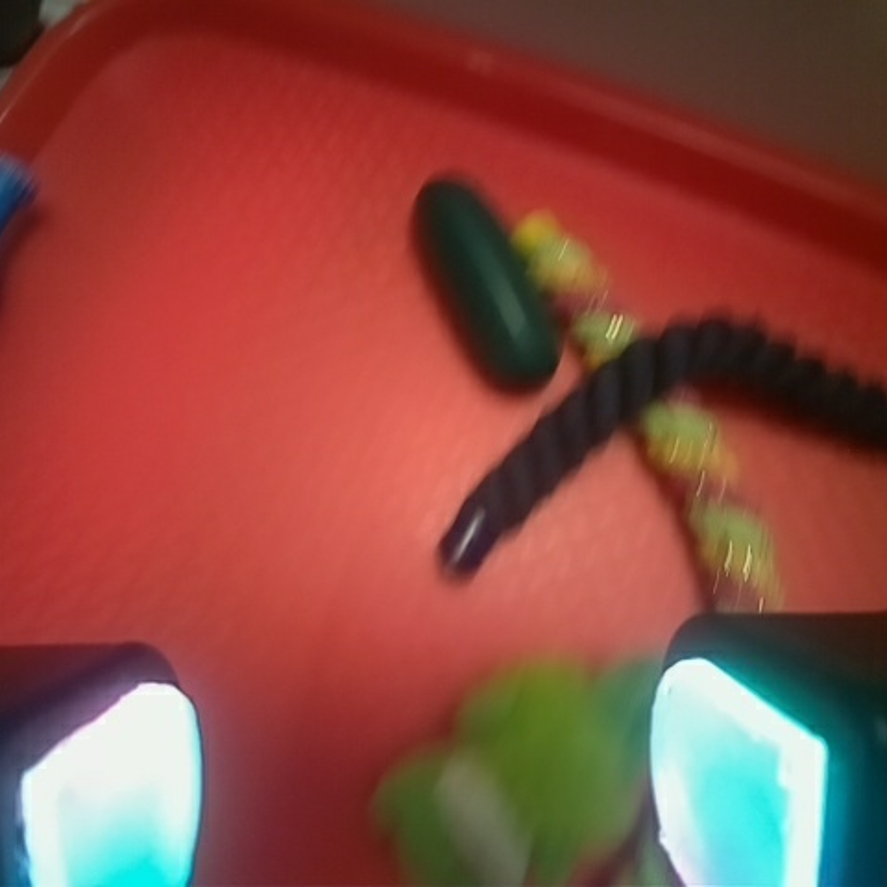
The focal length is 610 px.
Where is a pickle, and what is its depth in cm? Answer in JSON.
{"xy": [486, 278], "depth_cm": 17.8}
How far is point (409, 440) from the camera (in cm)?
18.3
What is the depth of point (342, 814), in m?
0.159
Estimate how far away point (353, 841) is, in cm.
15.7
